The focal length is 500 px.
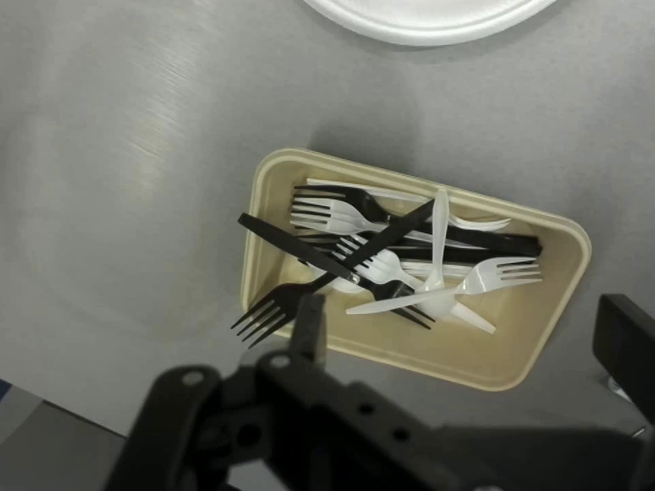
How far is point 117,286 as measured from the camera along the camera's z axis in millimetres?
463

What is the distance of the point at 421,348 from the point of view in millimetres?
391

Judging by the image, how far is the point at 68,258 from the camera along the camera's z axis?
458 mm

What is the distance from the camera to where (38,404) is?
788 mm

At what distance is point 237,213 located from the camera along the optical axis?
0.399m

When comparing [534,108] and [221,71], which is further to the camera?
[221,71]

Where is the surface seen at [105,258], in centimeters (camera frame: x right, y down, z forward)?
(-19.2, 1.2, 45.0)

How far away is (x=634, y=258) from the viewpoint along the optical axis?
13.73 inches

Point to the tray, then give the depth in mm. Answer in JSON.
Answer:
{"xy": [527, 309], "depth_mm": 359}

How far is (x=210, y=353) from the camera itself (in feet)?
1.585

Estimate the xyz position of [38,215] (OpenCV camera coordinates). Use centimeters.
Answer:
(-24.2, -2.6, 44.1)

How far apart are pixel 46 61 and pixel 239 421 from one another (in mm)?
355

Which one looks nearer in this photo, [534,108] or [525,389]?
[534,108]

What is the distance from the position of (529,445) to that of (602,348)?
3.04 inches

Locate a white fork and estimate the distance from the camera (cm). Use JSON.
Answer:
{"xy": [479, 279], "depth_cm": 35.5}

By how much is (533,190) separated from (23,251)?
0.433m

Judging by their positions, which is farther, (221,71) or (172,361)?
(172,361)

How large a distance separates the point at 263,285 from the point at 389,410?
0.299m

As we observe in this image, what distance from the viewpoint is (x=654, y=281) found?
13.96 inches
